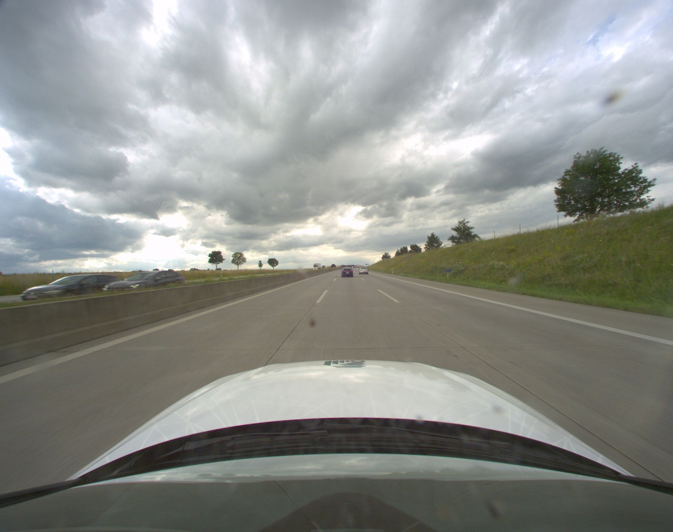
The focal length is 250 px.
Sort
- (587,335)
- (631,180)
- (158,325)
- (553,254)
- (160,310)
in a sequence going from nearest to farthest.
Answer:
(587,335) < (158,325) < (160,310) < (553,254) < (631,180)

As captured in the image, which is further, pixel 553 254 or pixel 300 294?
pixel 553 254

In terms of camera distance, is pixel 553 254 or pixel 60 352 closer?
pixel 60 352

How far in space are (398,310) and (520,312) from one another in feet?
12.1

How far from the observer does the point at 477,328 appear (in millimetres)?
5937

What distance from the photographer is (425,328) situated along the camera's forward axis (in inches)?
233

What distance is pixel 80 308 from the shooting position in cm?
547

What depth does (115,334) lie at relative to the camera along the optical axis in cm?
600

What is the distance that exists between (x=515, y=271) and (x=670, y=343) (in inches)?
652

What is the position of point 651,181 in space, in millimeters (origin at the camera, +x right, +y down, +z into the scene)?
(28403, -7490, 23083)

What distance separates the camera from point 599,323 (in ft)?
20.4

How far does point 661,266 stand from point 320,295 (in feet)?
52.1

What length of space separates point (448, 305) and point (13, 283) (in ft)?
113

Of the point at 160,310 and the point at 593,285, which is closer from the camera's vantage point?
the point at 160,310

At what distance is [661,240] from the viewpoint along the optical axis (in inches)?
507

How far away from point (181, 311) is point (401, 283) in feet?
55.4

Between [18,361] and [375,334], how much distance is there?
20.8ft

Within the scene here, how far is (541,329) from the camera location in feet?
19.1

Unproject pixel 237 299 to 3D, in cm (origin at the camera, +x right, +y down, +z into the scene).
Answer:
(-502, 169, 1218)

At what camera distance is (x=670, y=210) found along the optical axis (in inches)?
629

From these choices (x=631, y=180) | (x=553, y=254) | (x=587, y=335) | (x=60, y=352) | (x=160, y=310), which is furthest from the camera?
(x=631, y=180)

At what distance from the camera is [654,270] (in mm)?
11496

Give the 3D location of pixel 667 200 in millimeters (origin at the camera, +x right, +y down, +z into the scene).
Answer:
(21599, -4199, 16665)
